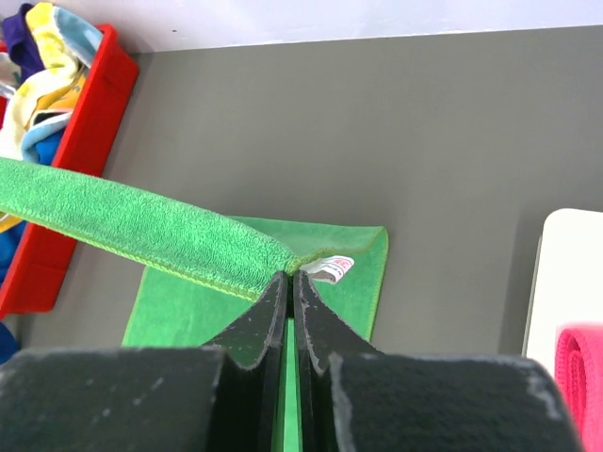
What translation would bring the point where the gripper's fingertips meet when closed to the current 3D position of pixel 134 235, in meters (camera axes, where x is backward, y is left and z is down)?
(-0.031, 0.078, -0.017)

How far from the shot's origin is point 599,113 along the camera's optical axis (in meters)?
0.339

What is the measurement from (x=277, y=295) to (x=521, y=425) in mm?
86

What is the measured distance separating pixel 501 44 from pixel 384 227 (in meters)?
0.237

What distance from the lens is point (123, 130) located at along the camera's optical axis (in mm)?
573

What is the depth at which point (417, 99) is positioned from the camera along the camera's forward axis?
16.09 inches

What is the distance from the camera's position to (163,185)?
0.507 meters

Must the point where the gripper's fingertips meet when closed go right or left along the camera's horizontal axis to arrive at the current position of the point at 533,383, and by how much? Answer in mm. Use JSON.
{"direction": "right", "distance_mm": 24}

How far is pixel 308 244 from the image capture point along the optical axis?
0.393 metres

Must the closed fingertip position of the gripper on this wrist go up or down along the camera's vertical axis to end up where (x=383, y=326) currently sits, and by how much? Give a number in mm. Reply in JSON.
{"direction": "down", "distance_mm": 71}

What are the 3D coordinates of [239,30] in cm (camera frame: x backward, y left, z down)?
(-51.0, 8.6, -27.6)

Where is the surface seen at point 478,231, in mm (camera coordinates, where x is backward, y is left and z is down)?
(-344, -166, 2)

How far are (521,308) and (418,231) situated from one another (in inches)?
4.35

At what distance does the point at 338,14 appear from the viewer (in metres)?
0.439

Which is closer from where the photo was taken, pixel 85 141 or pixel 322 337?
pixel 322 337

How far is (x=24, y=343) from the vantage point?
507 millimetres

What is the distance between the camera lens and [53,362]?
0.033 metres

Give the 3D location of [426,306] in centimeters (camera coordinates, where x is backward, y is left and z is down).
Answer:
(-34.0, -11.5, 7.1)

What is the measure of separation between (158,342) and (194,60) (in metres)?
0.413

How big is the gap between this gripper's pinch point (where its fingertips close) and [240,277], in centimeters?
2.5

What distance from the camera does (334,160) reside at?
422 mm

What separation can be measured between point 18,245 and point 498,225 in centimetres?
59.9

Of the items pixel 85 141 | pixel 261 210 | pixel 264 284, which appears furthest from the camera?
pixel 85 141

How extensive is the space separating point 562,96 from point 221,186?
38.1 cm

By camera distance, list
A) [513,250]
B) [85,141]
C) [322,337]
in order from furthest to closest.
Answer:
[85,141]
[513,250]
[322,337]

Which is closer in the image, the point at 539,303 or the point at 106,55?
the point at 539,303

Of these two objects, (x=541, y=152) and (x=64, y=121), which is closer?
(x=541, y=152)
